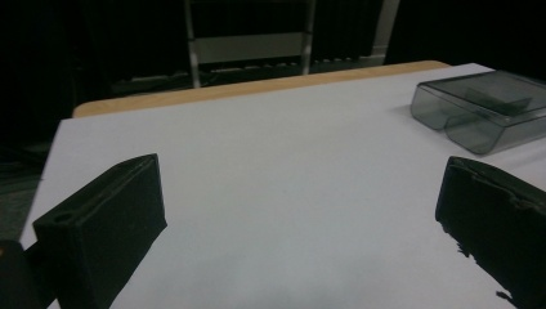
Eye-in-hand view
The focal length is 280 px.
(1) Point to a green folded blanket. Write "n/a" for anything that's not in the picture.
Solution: n/a
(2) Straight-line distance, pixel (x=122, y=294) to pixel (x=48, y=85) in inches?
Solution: About 53.0 in.
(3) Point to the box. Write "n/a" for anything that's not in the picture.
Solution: (x=479, y=110)
